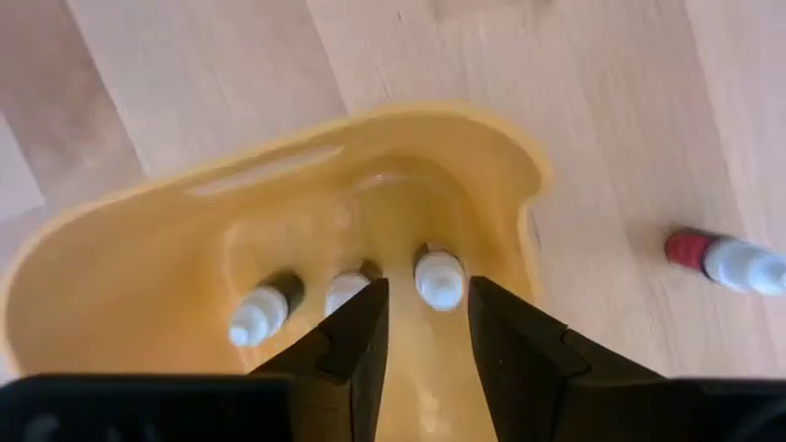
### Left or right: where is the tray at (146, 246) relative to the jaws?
left

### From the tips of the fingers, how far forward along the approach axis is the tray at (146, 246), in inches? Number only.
1.0

